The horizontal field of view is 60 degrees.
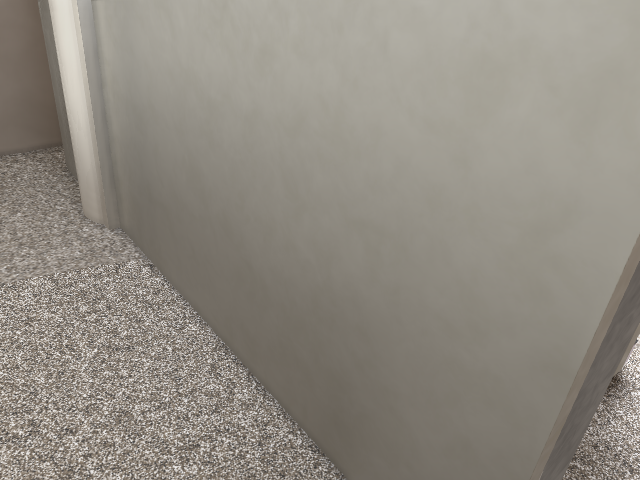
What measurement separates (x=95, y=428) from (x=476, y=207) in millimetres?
1490

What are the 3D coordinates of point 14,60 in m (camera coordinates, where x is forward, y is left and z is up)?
(3.365, 1.865, 1.096)

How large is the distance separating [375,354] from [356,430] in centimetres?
32.2

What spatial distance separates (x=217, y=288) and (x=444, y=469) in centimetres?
112.6

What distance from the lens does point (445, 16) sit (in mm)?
1000

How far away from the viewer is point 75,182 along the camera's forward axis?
3339 millimetres

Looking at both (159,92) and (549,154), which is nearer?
(549,154)

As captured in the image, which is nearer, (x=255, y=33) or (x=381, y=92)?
(x=381, y=92)

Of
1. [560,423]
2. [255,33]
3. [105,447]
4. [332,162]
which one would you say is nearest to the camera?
[560,423]

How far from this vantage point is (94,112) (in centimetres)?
258.1

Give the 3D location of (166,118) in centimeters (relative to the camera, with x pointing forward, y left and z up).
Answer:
(208.4, 58.0, 45.9)

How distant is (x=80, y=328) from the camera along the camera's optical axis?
2258 mm

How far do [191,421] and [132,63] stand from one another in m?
1.39

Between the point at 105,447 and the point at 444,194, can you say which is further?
the point at 105,447

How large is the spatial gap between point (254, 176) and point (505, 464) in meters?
1.04

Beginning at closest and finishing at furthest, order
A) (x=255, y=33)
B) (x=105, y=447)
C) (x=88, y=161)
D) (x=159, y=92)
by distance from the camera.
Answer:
(x=255, y=33) → (x=105, y=447) → (x=159, y=92) → (x=88, y=161)

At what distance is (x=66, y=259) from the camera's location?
104.67 inches

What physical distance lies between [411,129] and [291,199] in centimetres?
51.7

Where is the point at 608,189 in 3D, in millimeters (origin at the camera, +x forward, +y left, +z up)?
(856, -448, 78)

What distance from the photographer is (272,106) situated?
4.957ft

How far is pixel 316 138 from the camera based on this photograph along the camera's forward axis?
4.583 feet

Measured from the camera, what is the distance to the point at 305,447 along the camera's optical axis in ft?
6.08

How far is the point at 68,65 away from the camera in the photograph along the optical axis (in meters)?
2.54
